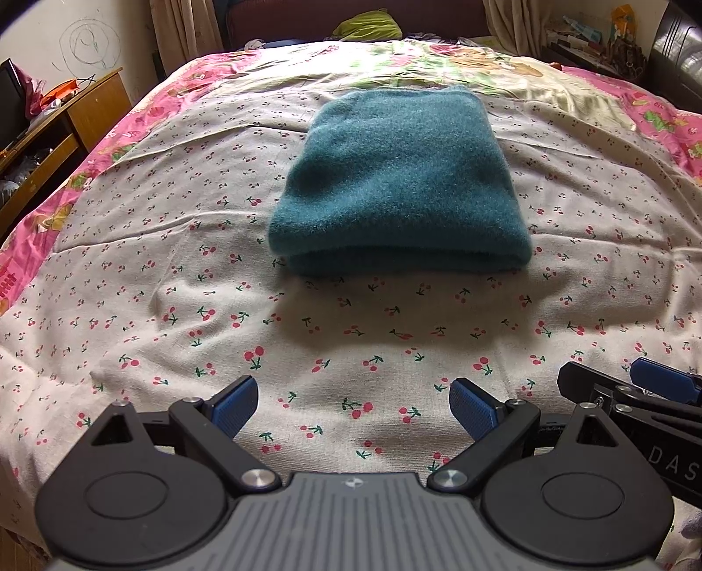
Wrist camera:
camera proximity the teal garment at (397, 184) vs pixel (325, 88): teal garment at (397, 184)
camera proximity pixel (446, 312) vs pixel (447, 374): pixel (447, 374)
camera proximity the cherry-print bedsheet at (351, 342) vs pixel (259, 254): cherry-print bedsheet at (351, 342)
camera proximity pixel (342, 427) vs pixel (235, 471): pixel (235, 471)
3D distance between the cherry-print bedsheet at (351, 342) and the teal garment at (397, 184) (m): 0.126
pixel (349, 433) camera depth (m): 0.179
